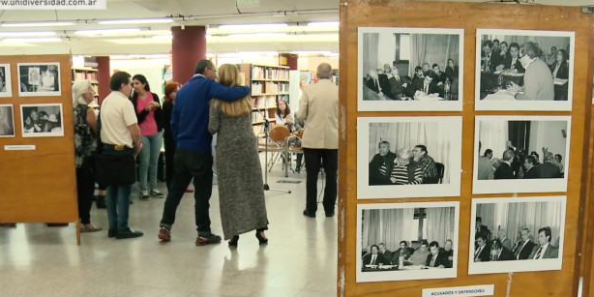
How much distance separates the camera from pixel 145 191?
6.68 m

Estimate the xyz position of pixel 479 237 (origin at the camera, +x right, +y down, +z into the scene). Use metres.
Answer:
(0.75, 0.36, 2.15)

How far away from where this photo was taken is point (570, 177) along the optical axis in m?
2.17

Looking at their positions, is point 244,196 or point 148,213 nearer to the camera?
point 244,196

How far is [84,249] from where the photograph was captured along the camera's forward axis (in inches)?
181

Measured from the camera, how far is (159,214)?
590 cm

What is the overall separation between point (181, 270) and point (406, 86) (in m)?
2.71

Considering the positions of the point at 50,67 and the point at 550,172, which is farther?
the point at 50,67

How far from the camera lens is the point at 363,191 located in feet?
6.65

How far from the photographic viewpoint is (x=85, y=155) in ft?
16.4

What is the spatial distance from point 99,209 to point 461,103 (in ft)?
17.0

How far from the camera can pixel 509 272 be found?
86.5 inches

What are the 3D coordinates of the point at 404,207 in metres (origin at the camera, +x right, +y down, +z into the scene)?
(0.42, 0.23, 2.07)

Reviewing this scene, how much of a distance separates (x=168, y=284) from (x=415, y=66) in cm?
257

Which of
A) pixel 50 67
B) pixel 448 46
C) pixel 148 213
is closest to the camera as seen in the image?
pixel 448 46

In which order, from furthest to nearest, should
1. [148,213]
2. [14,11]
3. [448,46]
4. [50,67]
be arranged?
[14,11] → [148,213] → [50,67] → [448,46]

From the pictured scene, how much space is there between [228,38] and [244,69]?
498cm

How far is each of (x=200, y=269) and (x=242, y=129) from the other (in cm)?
116

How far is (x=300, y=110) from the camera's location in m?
5.66

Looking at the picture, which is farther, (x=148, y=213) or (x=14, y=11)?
(x=14, y=11)

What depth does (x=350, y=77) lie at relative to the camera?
1.95 metres

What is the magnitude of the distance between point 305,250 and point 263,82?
9.55 m

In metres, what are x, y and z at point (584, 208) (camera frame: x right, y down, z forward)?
(1.21, 0.25, 2.22)
